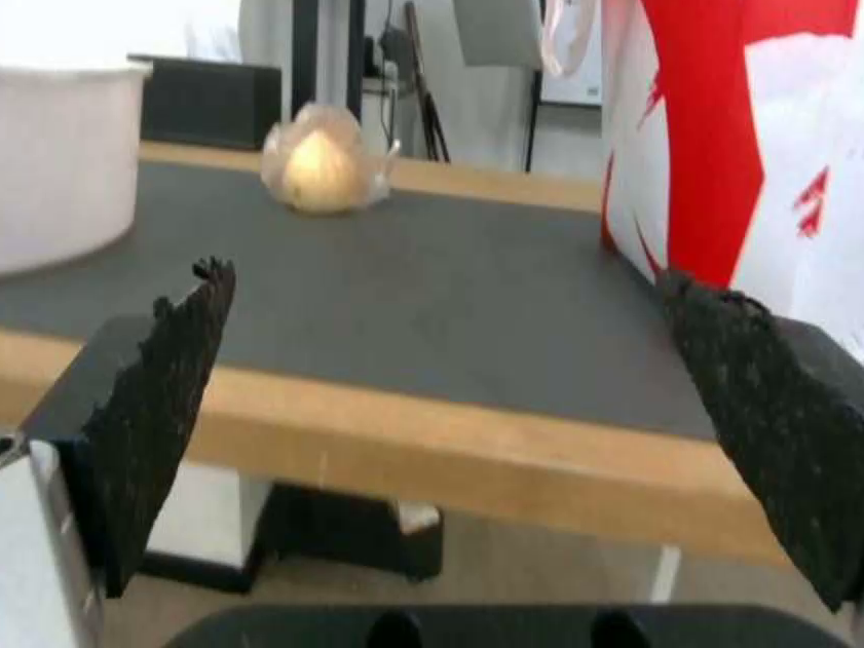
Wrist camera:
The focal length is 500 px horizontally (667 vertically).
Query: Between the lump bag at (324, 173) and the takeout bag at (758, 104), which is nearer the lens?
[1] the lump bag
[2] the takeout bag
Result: [2] the takeout bag
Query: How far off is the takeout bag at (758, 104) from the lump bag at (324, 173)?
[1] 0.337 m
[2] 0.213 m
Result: [1] 0.337 m
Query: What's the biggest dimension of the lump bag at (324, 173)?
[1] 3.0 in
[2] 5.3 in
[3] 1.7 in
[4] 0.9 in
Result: [2] 5.3 in
